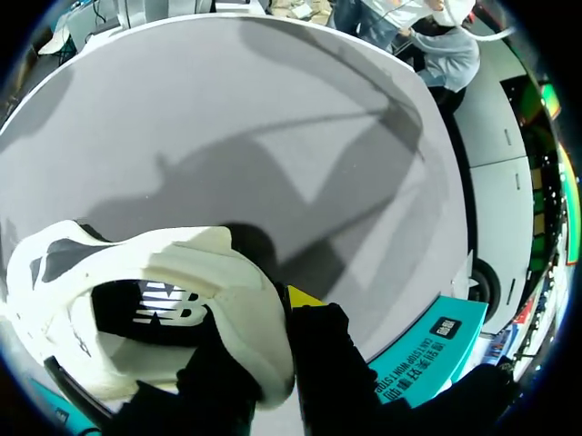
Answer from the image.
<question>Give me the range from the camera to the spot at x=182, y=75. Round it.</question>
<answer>16 centimeters.</answer>
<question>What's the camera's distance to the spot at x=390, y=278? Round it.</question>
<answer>24 centimeters.</answer>
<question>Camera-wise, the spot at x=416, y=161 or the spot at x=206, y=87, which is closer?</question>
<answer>The spot at x=206, y=87.</answer>
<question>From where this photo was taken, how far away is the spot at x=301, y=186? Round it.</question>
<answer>20 centimeters.</answer>
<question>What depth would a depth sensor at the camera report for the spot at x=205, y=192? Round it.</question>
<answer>16 centimeters.</answer>
